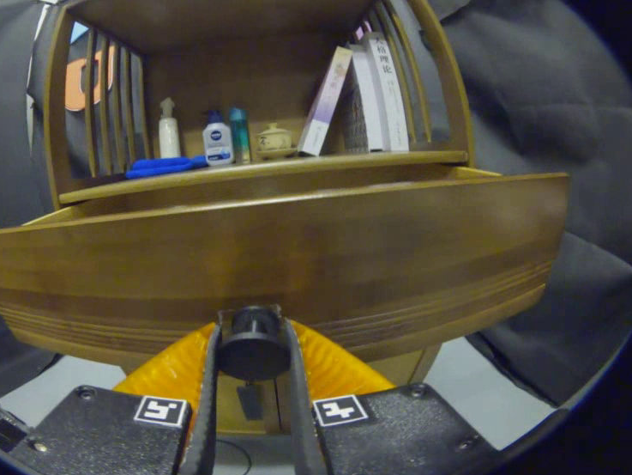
What depth would a depth sensor at the camera report for the desk at pixel 258,171? Roughly 26.8cm
Estimate the true distance between the spot at pixel 302,246 and the drawer at pixel 267,264. Roughly 2.0cm
Guess how far the spot at pixel 330,54 is from the lens. Roughly 53.1cm
camera to the drawer at pixel 267,264 distance pls Roughly 13.9cm
Judging from the image, how far is the spot at pixel 304,214 from the desk at pixel 258,171? Roughly 15.9cm
Find which of the spot at pixel 302,246 and the spot at pixel 466,311 lies farther from the camera. The spot at pixel 466,311
ok so the spot at pixel 389,343 and the spot at pixel 123,191, which one is further away from the camera in this shot The spot at pixel 123,191
closest to cam between the spot at pixel 112,168 and the spot at pixel 304,214? The spot at pixel 304,214
